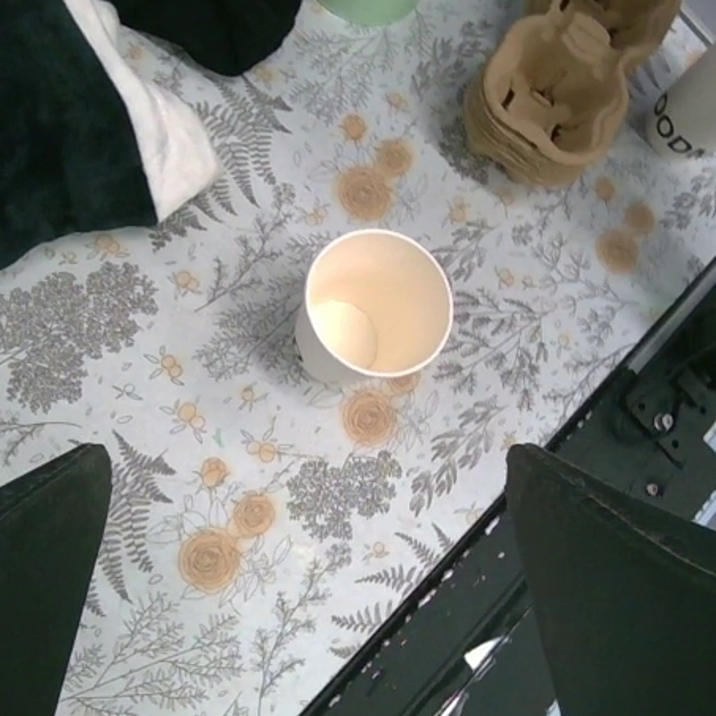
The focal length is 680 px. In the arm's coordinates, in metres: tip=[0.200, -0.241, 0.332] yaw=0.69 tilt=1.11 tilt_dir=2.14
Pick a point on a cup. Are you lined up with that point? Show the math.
Cup: at (375, 313)
Going straight down, the gripper lands at: (207, 494)
Gap right in the picture ~ 0.113 m
Gap up in the picture ~ 0.128 m
Picture right, in the arm's axes = (cos(yaw), sin(yaw)) = (cos(0.69), sin(0.69)) = (0.771, 0.637)
Picture up, in the arm's axes = (-sin(yaw), cos(yaw)) = (-0.637, 0.771)
Move = gap right * picture right + gap up * picture up = 0.113 * (0.771, 0.637) + 0.128 * (-0.637, 0.771) = (0.006, 0.171) m
New position = tip + move = (0.200, -0.241) + (0.006, 0.171) = (0.206, -0.070) m
Distance to move = sqrt(0.006**2 + 0.171**2) = 0.171 m
Lined up (within 0.02 m)? 0.171 >= 0.02, so no
